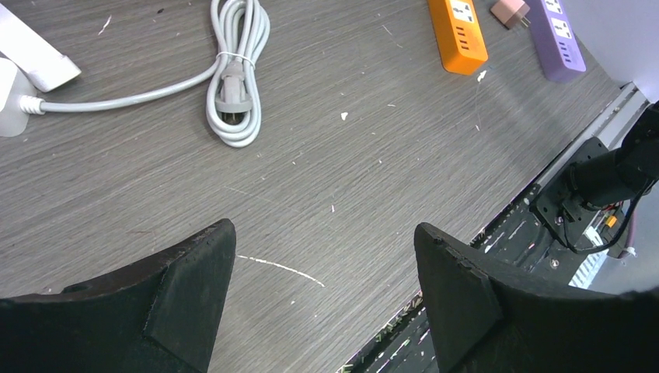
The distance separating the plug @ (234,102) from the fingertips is 7.0 in.
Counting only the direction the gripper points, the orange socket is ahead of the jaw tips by 12.4 in.
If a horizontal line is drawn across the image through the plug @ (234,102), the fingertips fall below it.
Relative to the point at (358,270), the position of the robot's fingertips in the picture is higher.
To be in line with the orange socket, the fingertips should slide 6.7 in right.
